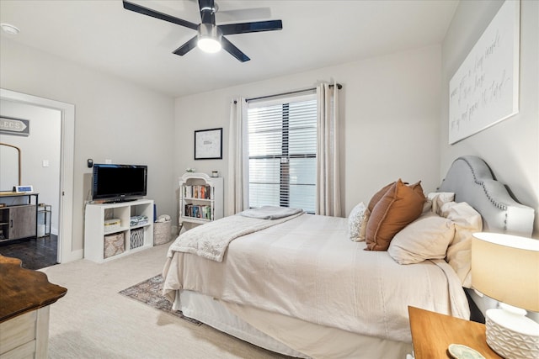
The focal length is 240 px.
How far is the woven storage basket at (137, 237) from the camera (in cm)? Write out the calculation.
Endpoints: (137, 228), (137, 248)
True size: about 31.1 cm
Size in the image = 248 - 228 = 20 px
Distance from the camera = focal length * true size / size in the image = 240 * 31.1 / 20 = 373.2 cm
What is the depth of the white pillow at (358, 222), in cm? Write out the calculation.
Endpoints: (362, 202), (354, 241)
True size: about 32.3 cm
Size in the image = sqrt((362 - 354)^2 + (241 - 202)^2) = 40 px
Distance from the camera = focal length * true size / size in the image = 240 * 32.3 / 40 = 193.8 cm
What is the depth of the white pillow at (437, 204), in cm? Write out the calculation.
Endpoints: (426, 200), (454, 200)
True size: about 20.7 cm
Size in the image = 454 - 426 = 28 px
Distance from the camera = focal length * true size / size in the image = 240 * 20.7 / 28 = 177.4 cm
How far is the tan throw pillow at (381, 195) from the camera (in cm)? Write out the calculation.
Endpoints: (394, 181), (369, 212)
True size: about 35.0 cm
Size in the image = sqrt((394 - 369)^2 + (212 - 181)^2) = 40 px
Distance from the camera = focal length * true size / size in the image = 240 * 35.0 / 40 = 210.0 cm
